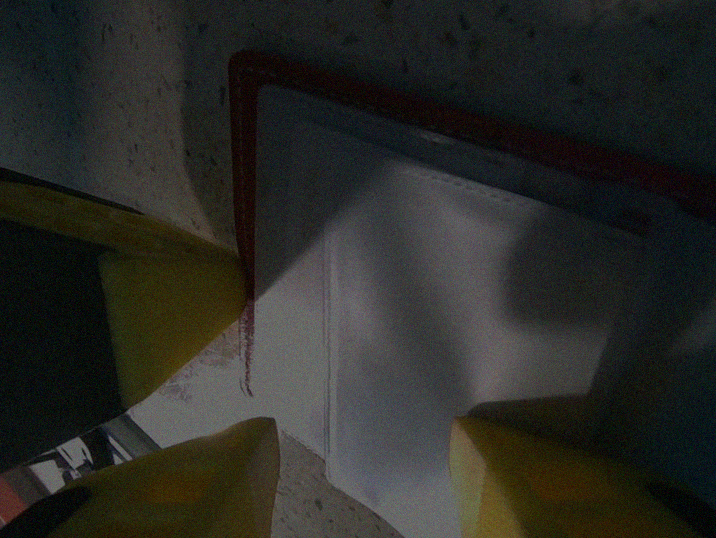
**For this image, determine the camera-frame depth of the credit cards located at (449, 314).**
3.3 inches from the camera.

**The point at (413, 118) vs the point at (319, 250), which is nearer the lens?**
The point at (413, 118) is nearer.

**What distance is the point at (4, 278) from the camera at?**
3.2 inches from the camera.

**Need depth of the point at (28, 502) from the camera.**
Somewhere near 20.9 inches.

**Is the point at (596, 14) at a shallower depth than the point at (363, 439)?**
Yes

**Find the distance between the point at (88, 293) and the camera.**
Somewhere near 3.4 inches.

